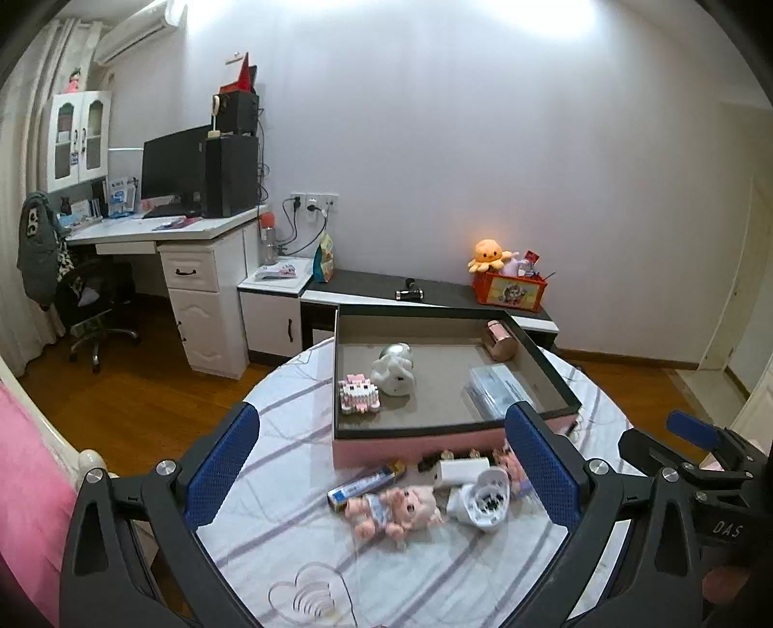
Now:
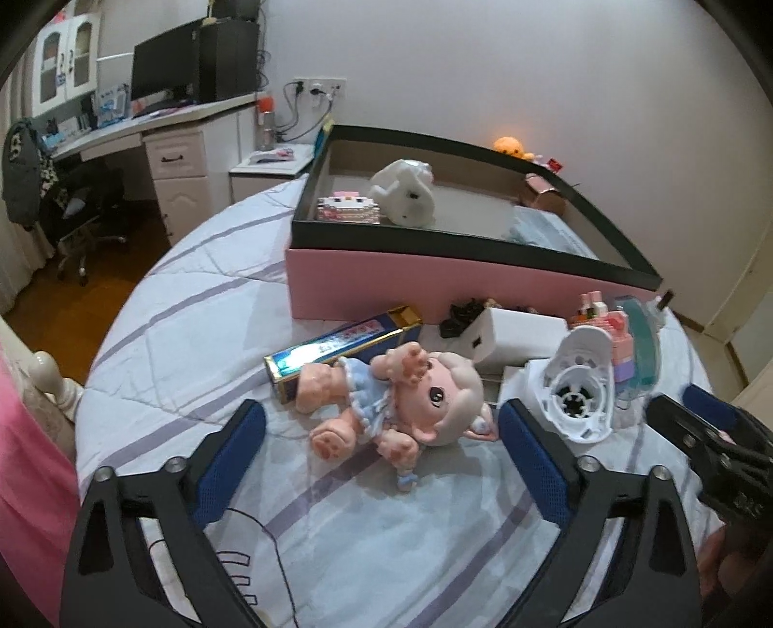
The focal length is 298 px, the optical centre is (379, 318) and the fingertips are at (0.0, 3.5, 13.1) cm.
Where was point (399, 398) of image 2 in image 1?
[393, 510]
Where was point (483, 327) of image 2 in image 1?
[438, 470]
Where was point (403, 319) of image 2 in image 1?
[396, 467]
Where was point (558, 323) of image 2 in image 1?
[483, 462]
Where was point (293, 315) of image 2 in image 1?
[334, 466]
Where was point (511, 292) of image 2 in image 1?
[459, 443]
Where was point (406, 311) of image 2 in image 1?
[397, 463]
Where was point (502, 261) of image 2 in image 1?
[451, 432]
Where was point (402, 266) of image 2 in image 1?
[394, 444]
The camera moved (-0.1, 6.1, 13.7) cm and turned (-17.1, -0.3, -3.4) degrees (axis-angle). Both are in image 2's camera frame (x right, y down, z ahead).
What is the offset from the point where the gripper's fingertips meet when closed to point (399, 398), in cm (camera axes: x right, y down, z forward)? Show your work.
Same point in image 1: (393, 510)
Lens distortion: too large to triangulate
Depth ≈ 10.6 cm
Right of the camera = (x - centre x) × depth / focal length = (399 - 379) × 10.6 / 298 = 0.7 cm
Down from the camera = (y - centre y) × depth / focal length = (398 - 318) × 10.6 / 298 = 2.8 cm
Offset = (right, down, depth) - fingertips = (0.7, 2.8, 10.6) - (0.0, 3.5, 13.1) = (0.7, -0.7, -2.5) cm
Between the fingers? maybe
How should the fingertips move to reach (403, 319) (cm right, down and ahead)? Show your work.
Same point in image 1: (396, 467)
Lens distortion: too large to triangulate
Depth ≈ 14.8 cm
Right of the camera = (x - centre x) × depth / focal length = (403 - 379) × 14.8 / 298 = 1.2 cm
Down from the camera = (y - centre y) × depth / focal length = (319 - 318) × 14.8 / 298 = 0.0 cm
Offset = (right, down, depth) - fingertips = (1.2, 0.0, 14.8) - (0.0, 3.5, 13.1) = (1.2, -3.5, 1.7) cm
Between the fingers? no
